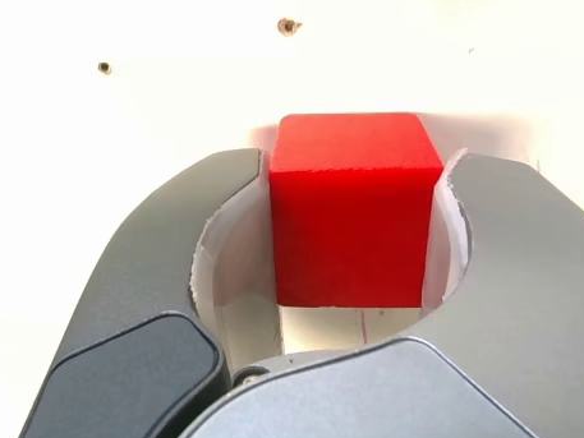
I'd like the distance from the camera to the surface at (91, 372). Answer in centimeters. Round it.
7 centimeters

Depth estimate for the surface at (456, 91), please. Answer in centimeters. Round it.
14 centimeters

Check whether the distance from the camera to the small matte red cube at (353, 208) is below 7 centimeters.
nope

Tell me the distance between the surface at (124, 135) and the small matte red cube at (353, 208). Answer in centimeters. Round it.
8 centimeters

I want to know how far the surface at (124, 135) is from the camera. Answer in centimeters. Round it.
16 centimeters

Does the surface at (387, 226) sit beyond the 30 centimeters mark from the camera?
nope

